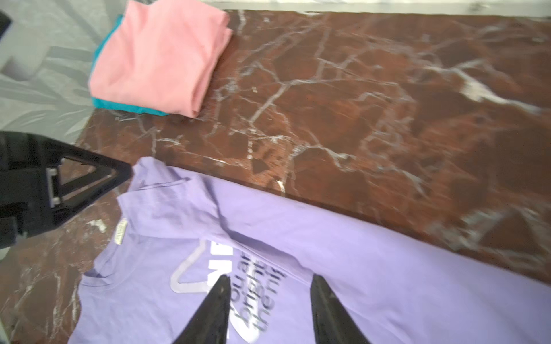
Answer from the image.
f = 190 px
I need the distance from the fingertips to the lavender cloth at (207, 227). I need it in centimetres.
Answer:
Around 18.8 centimeters, I'd say.
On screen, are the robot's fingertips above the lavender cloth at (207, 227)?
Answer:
No.
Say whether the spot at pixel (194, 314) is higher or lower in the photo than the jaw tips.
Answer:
The spot at pixel (194, 314) is lower in the photo.
